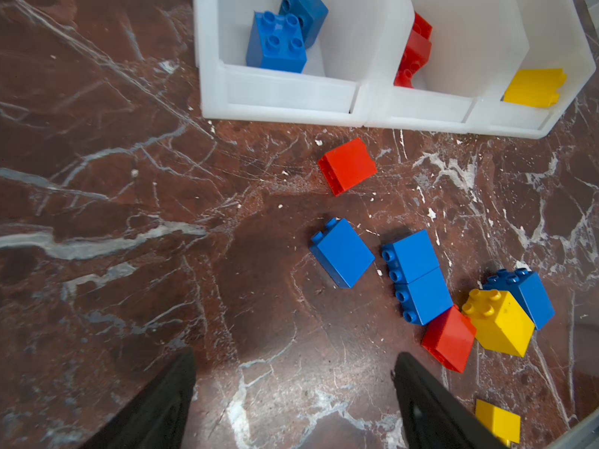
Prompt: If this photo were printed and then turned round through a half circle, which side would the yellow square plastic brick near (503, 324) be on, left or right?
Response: left

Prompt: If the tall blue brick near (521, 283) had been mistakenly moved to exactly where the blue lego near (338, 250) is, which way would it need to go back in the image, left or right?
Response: right

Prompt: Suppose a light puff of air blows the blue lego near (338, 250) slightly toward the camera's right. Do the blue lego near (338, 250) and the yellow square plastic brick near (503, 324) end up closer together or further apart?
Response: closer together

